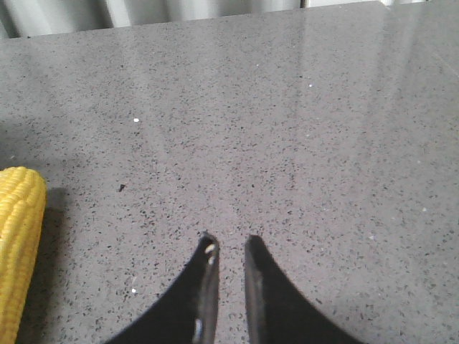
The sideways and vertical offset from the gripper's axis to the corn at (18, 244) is 13.1 centimetres left and 5.2 centimetres down.
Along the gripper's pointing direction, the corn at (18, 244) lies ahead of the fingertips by 9.1 centimetres.
